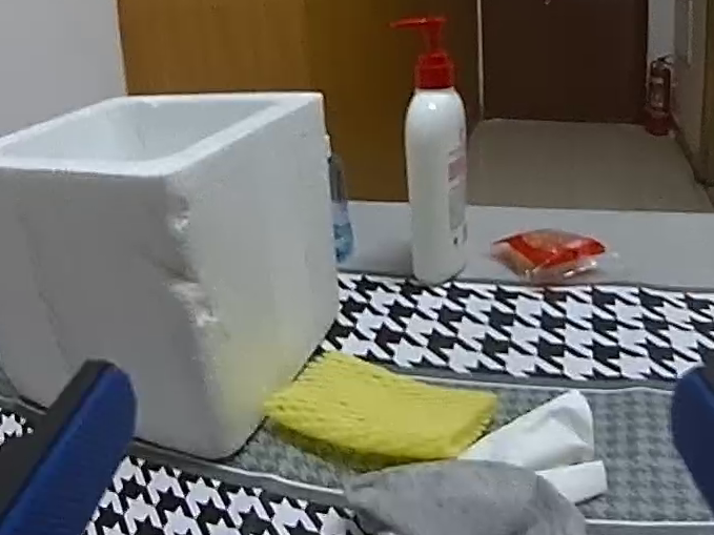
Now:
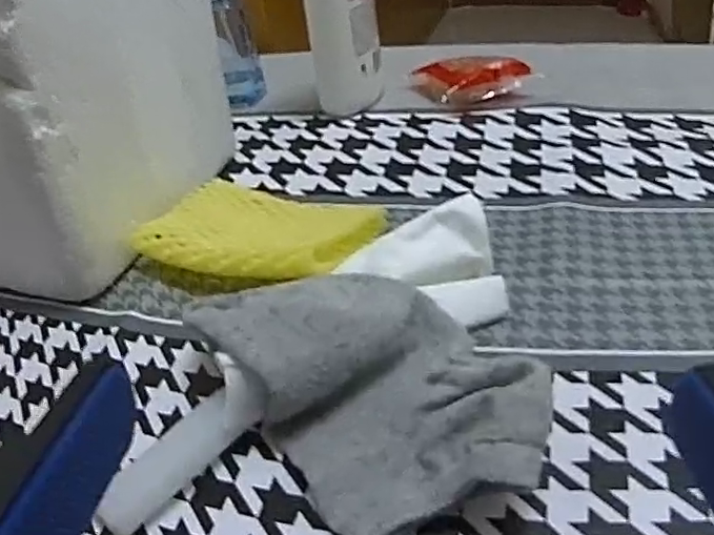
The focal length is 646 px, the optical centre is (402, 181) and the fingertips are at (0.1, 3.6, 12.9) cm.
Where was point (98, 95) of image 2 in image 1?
[246, 281]
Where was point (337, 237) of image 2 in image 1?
[465, 423]
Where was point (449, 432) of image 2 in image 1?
out of view
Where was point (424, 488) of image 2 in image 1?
out of view
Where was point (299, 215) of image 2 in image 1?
[420, 396]
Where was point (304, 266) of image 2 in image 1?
[441, 451]
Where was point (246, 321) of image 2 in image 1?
[417, 511]
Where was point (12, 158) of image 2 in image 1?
[173, 339]
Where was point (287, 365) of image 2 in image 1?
out of view
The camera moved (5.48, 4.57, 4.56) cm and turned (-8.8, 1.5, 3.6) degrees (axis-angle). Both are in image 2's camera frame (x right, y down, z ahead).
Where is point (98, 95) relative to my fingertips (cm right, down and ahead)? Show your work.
In image 1: (246, 281)
Lens distortion: too large to triangulate
Estimated depth ~ 26.9 cm
Right of the camera ~ -13.8 cm
Down from the camera ~ -3.9 cm
Offset = (right, down, depth) - fingertips = (-13.8, -3.9, 26.9) - (0.1, 3.6, 12.9) = (-13.9, -7.5, 14.0) cm
Between the fingers? no
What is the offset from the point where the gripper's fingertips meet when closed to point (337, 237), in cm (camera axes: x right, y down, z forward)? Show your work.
In image 1: (465, 423)
Lens distortion: small
Corrected for the turn = (465, 423) rotated by (8.8, -1.5, -3.6) degrees = (457, 311)
Parallax in x = 457 - 337 = 120 px
Pixels from centre = 457 - 402 = 55 px
Depth = (focal length * move right - pixels from centre * move ahead) / parallax = (646 * 5.48 - 55 * 4.56) / 120 = (3540.08 - 250.8) / 120 = 3289.28 / 120 = 27.4 cm
Right of the camera = (x - centre x) * depth / focal length = (337 - 402) * 27.4 / 646 = -2.8 cm
Down from the camera = (y - centre y) * depth / focal length = (237 - 181) * 27.4 / 646 = 2.4 cm
Offset = (right, down, depth) - fingertips = (-2.8, 2.4, 27.4) - (0.1, 3.6, 12.9) = (-2.9, -1.2, 14.5) cm
Between the fingers? no
